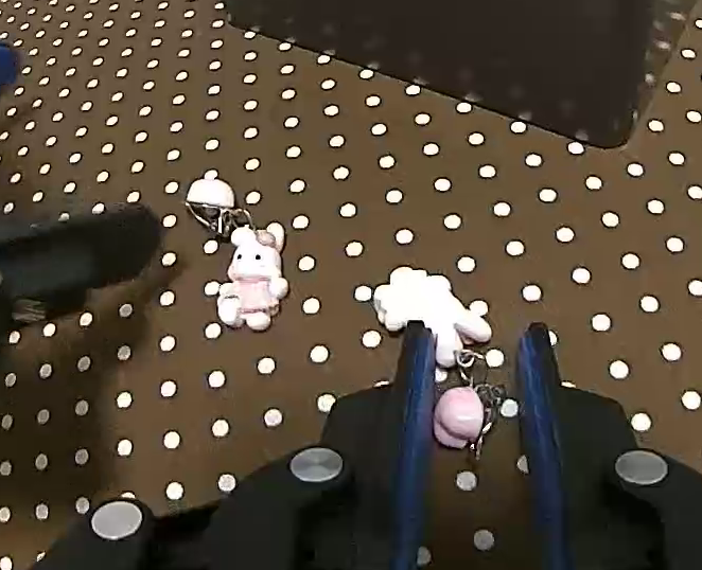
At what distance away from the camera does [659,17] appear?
13.0 centimetres

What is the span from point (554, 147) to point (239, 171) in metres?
0.084

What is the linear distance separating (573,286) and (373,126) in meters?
0.071

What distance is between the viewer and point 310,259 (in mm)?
156

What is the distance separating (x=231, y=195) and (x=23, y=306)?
65 millimetres

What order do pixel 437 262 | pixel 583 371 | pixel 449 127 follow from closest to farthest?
pixel 583 371
pixel 437 262
pixel 449 127

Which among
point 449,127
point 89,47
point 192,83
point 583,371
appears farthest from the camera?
point 89,47

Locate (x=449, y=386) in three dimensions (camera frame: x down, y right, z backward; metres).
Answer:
(0.021, 0.019, -0.132)

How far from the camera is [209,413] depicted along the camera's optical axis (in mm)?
140

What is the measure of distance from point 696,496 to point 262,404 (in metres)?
0.093

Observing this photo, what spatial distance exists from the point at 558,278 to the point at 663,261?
2.5 cm

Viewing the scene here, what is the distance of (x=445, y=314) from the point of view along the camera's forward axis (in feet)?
0.441

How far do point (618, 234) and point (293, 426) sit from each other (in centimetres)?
8.4

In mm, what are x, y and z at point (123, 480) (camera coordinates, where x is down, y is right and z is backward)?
(44, -51, -135)

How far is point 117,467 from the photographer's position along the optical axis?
0.137m

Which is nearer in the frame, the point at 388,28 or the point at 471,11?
the point at 471,11

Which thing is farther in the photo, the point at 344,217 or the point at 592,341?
the point at 344,217

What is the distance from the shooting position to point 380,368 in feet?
0.452

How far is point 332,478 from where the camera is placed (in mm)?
76

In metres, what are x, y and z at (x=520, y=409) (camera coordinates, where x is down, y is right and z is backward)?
(0.023, 0.030, -0.117)

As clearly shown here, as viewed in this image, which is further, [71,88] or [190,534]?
[71,88]

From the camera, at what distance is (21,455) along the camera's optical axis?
0.468 ft

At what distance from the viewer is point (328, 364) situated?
140mm
